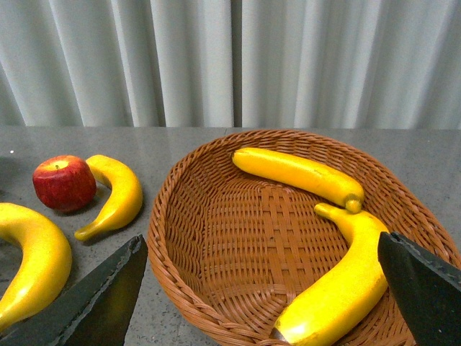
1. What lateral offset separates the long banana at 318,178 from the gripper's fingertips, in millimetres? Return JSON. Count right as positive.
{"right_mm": 99}
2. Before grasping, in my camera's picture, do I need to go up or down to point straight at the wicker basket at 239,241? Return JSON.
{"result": "down"}
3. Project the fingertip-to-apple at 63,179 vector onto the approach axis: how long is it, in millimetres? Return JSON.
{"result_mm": 220}
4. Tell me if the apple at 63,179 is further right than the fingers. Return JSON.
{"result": false}
